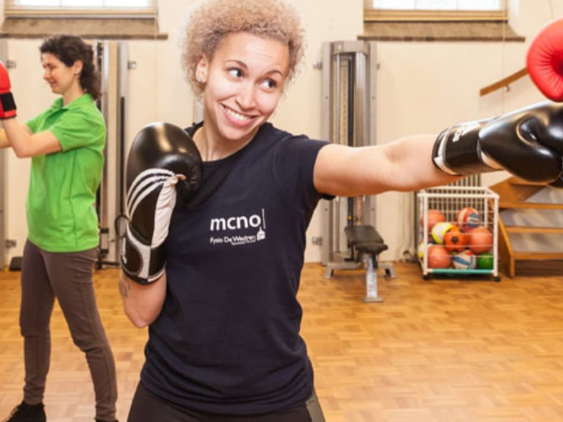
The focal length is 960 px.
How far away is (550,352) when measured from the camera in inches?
197

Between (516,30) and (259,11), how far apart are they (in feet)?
22.0

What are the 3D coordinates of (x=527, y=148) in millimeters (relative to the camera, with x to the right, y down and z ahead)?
(321, -82, 1256)

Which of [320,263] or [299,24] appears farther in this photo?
[320,263]

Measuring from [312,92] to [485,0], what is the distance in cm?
173

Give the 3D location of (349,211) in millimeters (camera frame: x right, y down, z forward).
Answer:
(528, 2, 7457)

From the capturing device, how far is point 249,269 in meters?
1.59

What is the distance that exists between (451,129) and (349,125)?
603 cm

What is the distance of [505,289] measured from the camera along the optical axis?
681cm

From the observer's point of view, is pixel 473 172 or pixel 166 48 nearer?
pixel 473 172

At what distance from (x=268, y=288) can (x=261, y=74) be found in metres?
0.36

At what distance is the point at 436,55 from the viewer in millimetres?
7820

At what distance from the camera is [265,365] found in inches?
62.3

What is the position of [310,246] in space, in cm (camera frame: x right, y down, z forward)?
(24, 29, 790)

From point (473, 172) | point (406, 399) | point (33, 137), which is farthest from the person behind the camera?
point (406, 399)

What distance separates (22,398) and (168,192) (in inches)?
103

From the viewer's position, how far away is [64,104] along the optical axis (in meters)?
3.42

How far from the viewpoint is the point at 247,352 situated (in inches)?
62.0

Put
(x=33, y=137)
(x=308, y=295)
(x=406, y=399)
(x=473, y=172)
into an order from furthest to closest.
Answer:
1. (x=308, y=295)
2. (x=406, y=399)
3. (x=33, y=137)
4. (x=473, y=172)

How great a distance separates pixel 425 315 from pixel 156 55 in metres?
3.13

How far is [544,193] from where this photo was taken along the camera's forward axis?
775 centimetres

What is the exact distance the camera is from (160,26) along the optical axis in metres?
7.64

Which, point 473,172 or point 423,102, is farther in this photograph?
point 423,102
